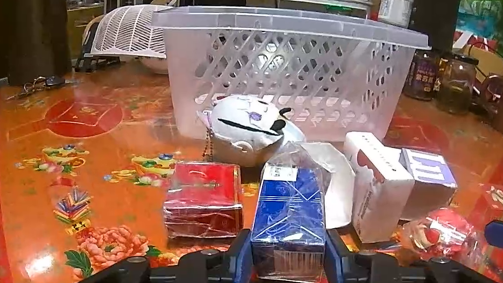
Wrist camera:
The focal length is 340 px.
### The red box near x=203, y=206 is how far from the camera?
20.0cm

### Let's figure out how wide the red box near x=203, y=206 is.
4.8cm

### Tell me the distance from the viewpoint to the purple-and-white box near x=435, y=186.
22.4cm

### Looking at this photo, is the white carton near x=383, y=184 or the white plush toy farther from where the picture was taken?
the white plush toy

